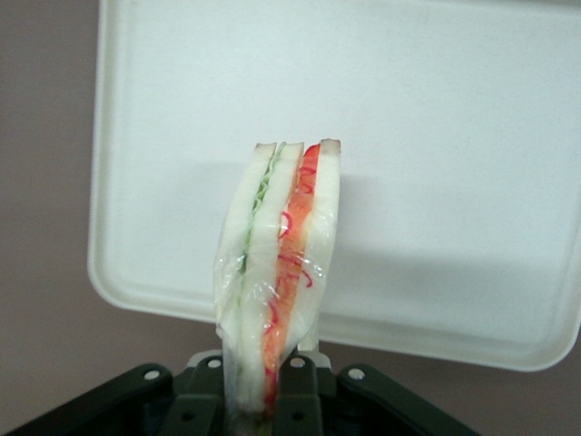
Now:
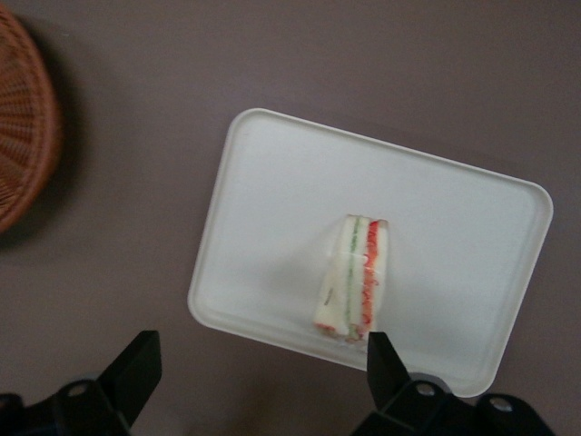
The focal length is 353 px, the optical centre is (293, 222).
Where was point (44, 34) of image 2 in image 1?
out of view
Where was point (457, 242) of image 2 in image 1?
[487, 126]
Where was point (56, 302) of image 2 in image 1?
out of view
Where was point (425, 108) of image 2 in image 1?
out of view
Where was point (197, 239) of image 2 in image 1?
[91, 181]
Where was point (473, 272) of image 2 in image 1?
[519, 171]
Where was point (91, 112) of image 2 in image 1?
out of view
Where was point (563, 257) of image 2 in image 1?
out of view
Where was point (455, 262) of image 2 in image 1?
[487, 157]
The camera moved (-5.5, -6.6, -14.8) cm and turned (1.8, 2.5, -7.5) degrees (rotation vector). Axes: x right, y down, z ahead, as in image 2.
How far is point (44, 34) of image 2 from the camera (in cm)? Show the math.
In image 1: out of view, so can't triangulate
Depth ~ 40.9 cm
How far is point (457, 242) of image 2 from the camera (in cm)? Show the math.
In image 1: (487, 126)
Lens distortion: small
Without the rotation = (487, 126) rotated by (-1.8, -2.5, 7.5) degrees = (476, 164)
Shift in y = 164 - 242 = -78 px
Pixels from centre = 164 - 222 = -58 px
Depth = (focal length * move down - pixels from centre * move ahead) / shift = (353 * (-6.6) - (-58) * (-14.8)) / (-78) = (-2329.8 - 858.4) / (-78) = -3188.2 / (-78) = 40.9 cm
